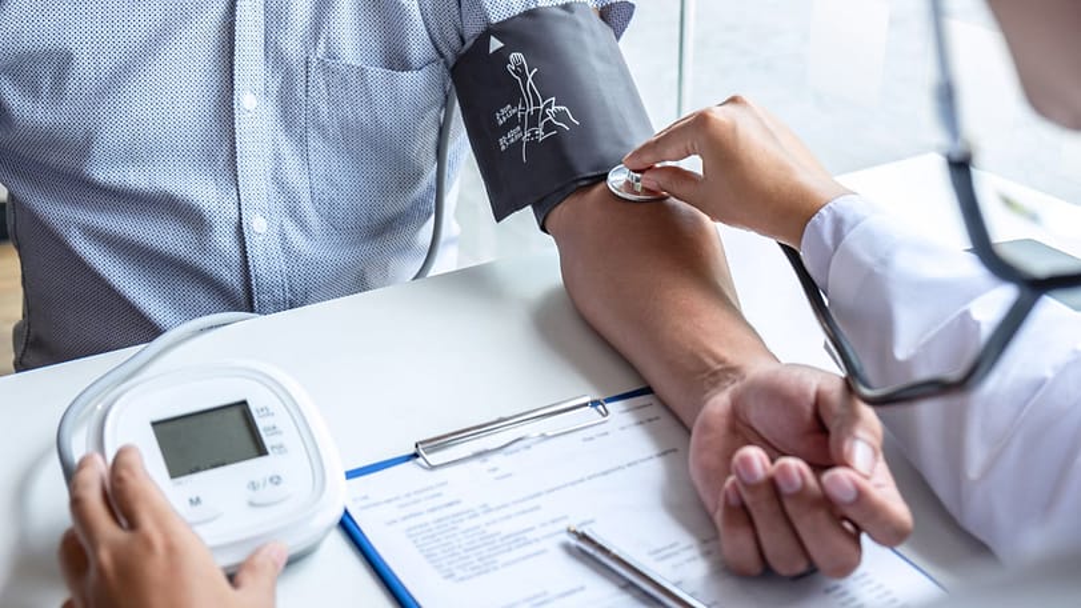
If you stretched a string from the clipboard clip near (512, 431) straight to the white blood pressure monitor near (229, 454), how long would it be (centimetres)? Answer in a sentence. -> The direct distance between the clipboard clip near (512, 431) and the white blood pressure monitor near (229, 454) works out to 16.3cm.
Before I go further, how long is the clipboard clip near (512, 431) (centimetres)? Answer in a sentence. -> Along its longest axis, the clipboard clip near (512, 431) measures 11.1cm.
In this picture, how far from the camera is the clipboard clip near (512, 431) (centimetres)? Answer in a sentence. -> The estimated depth of the clipboard clip near (512, 431) from the camera is 102.0cm.
